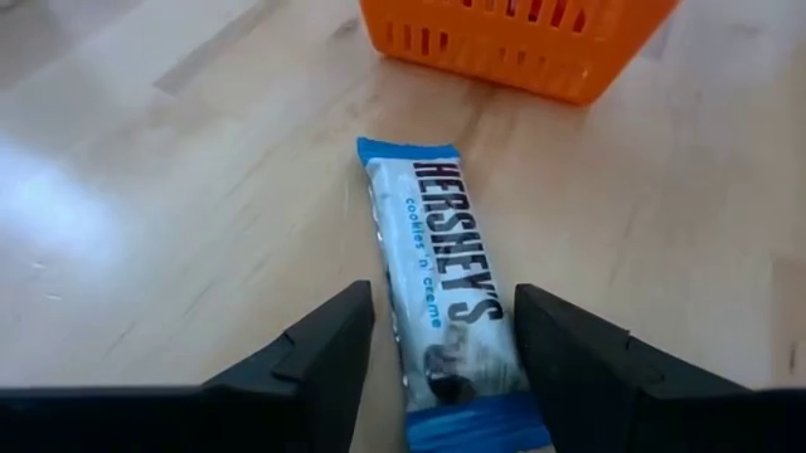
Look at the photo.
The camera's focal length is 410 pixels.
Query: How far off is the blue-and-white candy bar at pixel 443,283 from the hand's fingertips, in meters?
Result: Around 0.014 m to the blue-and-white candy bar at pixel 443,283.
